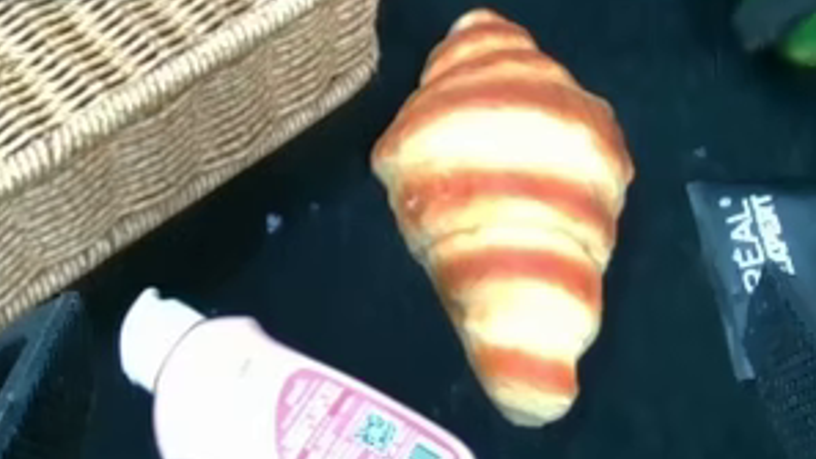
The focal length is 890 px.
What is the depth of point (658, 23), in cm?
35.5
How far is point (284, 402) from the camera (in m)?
0.25
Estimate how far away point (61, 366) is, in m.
0.10
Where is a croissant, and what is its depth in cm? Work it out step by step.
Position in the image: (504, 166)
Edges: (423, 264), (626, 154)
Size in pixels = sqrt((626 - 423)^2 + (264 - 154)^2) = 231 px
True size ≈ 7.5 cm
Depth = focal length * true size / size in pixels = 890 * 7.5 / 231 = 28.9 cm
